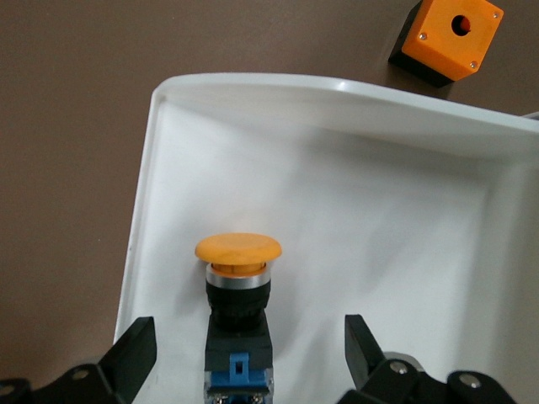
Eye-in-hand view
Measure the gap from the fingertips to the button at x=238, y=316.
Around 0.024 meters to the button at x=238, y=316.

